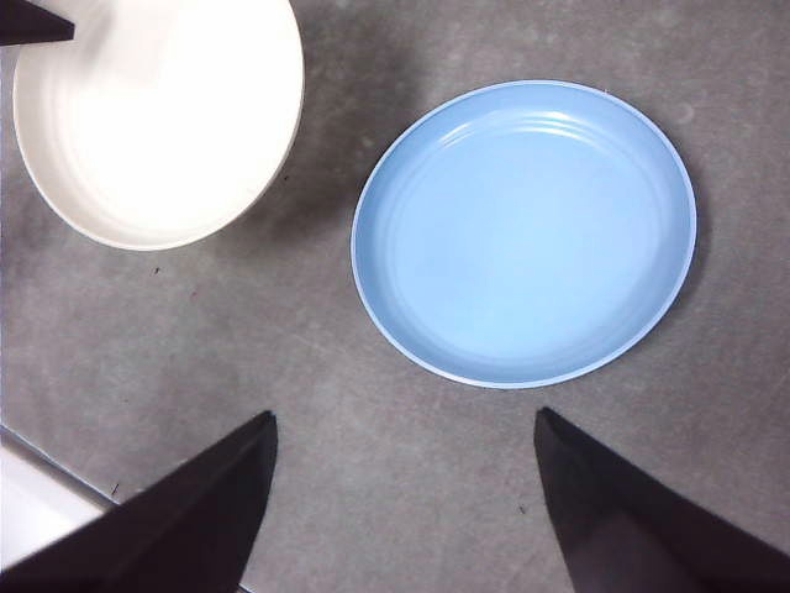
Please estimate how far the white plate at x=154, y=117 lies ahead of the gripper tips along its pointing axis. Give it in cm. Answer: Around 27.9 cm forward.
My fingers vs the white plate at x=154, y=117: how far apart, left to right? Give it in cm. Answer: Around 16.4 cm to the left.
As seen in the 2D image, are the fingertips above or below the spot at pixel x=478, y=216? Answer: The fingertips appear below the spot at pixel x=478, y=216 in the 2D image.
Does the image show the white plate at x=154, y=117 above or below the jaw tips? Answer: The white plate at x=154, y=117 appears above the jaw tips in the image.
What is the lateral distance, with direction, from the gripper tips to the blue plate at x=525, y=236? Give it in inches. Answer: My estimate is 2.9 in to the right.
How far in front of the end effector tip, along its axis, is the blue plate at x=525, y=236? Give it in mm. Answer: The blue plate at x=525, y=236: 232 mm.
